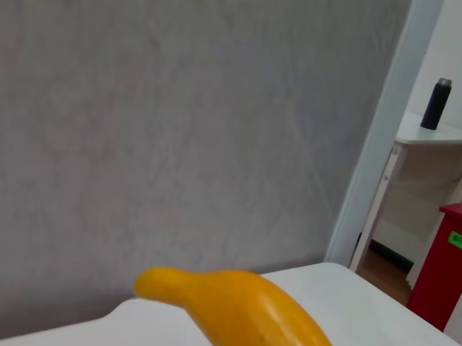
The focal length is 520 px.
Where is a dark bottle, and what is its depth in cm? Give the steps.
Location: (435, 103)
Edge pixels: (428, 128), (446, 79)
Size in the image = √((446 - 428)² + (128 - 79)²) = 52 px
Real size ≈ 20.3 cm
Distance from the camera = focal length × real size / size in the image = 520 × 20.3 / 52 = 203.0 cm
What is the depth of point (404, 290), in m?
2.546
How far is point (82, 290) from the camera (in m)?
0.629
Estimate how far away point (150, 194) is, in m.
0.615
